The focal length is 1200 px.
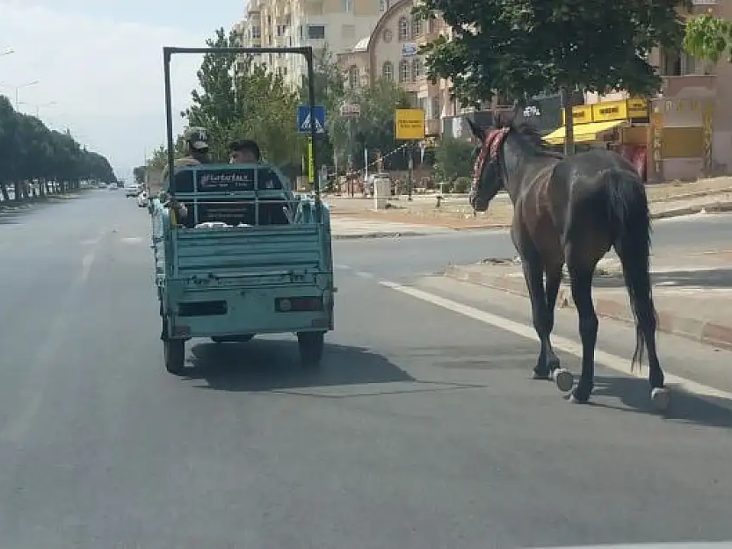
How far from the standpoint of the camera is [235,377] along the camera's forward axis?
1025 cm

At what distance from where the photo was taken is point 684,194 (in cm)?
3840

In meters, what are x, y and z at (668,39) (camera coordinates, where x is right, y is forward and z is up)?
(4.20, 16.74, 3.26)

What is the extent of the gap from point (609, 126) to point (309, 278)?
40.4 meters

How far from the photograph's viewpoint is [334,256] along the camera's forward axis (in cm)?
2498

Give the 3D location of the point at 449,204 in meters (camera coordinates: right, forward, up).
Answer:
(3.28, 47.36, 2.77)

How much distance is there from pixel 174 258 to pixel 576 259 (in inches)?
132

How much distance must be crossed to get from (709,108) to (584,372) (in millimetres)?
41233

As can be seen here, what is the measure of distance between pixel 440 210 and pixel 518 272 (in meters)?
25.1

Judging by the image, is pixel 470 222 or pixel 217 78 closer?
pixel 470 222

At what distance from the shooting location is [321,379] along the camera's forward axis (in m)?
10.0

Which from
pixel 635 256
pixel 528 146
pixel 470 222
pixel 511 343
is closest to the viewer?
pixel 635 256

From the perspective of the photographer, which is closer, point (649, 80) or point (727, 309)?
point (727, 309)

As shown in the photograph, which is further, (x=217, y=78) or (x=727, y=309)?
(x=217, y=78)

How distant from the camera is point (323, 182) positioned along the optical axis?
64.1 meters

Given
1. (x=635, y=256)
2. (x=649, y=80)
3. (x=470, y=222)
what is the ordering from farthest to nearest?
(x=470, y=222) > (x=649, y=80) > (x=635, y=256)

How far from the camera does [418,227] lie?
33.6m

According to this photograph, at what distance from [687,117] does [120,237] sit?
23.7 m

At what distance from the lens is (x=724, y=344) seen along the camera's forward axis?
36.5 ft

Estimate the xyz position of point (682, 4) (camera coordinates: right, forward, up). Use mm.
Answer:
(4425, 16853, 3774)

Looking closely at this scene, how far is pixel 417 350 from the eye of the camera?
38.2 ft

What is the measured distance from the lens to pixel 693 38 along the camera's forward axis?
1284 cm

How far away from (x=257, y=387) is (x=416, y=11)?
9350 millimetres
